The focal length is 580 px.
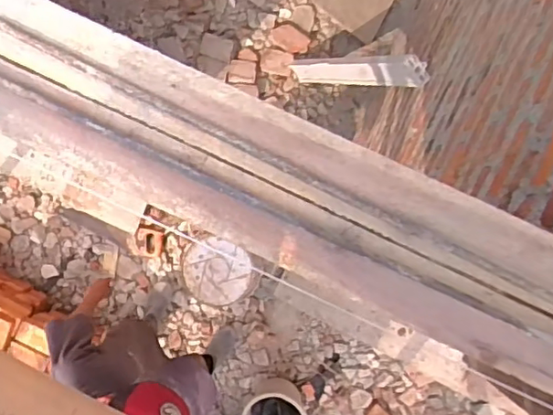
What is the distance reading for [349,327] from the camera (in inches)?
92.45

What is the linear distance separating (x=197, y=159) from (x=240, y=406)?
209.1 cm

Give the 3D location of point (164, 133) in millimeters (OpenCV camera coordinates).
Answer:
(-94, -61, 465)

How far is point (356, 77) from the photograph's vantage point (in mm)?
1890

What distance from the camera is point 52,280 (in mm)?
2350

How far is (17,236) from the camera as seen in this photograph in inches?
91.62

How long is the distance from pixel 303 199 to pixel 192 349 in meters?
2.010

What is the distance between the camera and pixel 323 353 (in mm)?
2400

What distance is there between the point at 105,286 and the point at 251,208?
1405mm

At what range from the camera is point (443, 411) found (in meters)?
2.459

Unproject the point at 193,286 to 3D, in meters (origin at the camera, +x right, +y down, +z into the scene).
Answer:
(-0.303, 0.281, 2.038)

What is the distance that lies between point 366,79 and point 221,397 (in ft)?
4.580

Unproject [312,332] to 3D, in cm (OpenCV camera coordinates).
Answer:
(13.3, 50.3, 237.6)

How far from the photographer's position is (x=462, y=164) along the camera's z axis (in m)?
1.178

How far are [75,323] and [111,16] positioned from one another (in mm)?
1457

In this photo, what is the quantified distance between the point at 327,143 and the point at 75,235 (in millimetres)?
2073

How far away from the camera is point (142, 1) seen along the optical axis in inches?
91.34

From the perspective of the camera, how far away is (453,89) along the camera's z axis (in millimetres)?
1424
